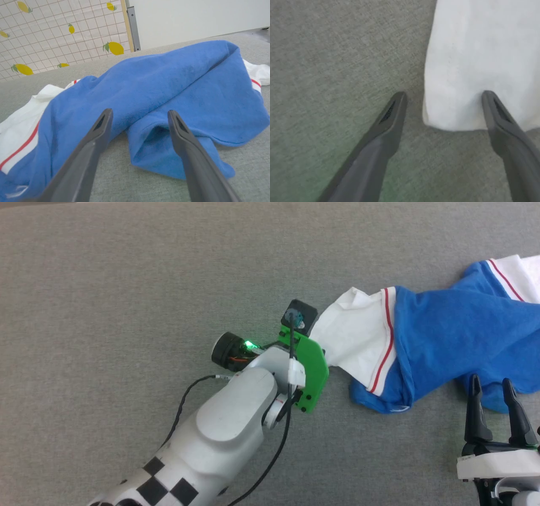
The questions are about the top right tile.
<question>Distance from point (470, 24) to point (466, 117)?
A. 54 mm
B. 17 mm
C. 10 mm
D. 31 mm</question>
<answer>A</answer>
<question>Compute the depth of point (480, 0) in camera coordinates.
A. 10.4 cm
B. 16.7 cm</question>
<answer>A</answer>
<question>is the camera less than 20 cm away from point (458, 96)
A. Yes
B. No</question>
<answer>A</answer>
